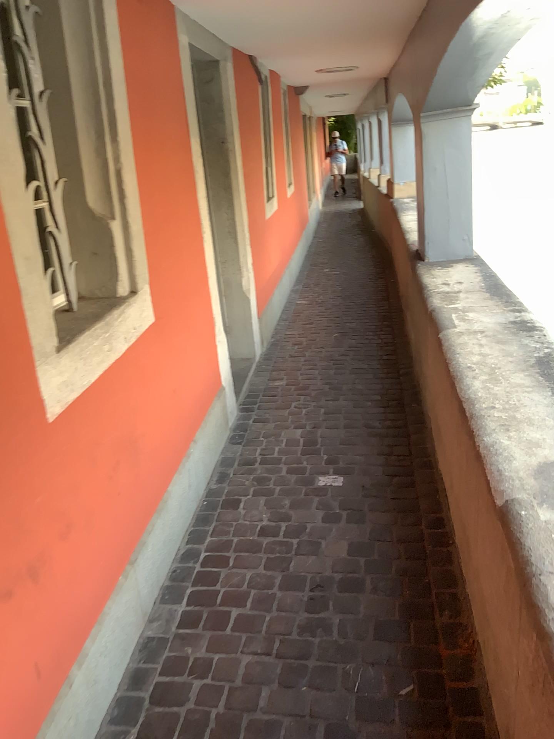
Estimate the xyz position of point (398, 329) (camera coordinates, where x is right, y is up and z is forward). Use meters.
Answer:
(0.78, 0.25, 3.99)

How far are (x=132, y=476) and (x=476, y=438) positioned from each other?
1058 mm

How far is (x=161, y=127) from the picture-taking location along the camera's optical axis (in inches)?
92.1

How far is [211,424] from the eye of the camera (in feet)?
9.69

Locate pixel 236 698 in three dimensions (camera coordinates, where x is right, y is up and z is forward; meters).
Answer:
(-0.11, -0.89, 1.65)

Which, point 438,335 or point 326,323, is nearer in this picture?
point 438,335

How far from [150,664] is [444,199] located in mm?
3034

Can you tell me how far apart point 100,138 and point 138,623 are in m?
1.51

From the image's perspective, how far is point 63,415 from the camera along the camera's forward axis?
1564mm

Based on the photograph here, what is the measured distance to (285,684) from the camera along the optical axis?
1.68 metres

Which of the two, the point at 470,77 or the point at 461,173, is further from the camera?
the point at 461,173

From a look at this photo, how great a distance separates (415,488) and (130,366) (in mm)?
1300

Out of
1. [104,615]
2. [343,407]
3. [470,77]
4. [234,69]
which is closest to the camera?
[104,615]

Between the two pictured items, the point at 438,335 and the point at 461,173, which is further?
the point at 461,173

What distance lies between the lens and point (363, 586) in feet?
6.66

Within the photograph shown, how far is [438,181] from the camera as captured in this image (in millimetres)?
3711

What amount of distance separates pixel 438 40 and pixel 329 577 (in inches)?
82.1

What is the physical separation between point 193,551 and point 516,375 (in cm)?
132

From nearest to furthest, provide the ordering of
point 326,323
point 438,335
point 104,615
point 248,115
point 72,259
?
1. point 104,615
2. point 72,259
3. point 438,335
4. point 248,115
5. point 326,323

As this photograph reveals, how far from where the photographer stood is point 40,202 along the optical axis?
1859 mm

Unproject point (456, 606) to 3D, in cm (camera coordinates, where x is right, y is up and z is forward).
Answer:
(55, -74, 190)

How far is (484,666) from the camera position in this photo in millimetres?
1572

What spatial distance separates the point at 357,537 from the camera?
2.29 meters
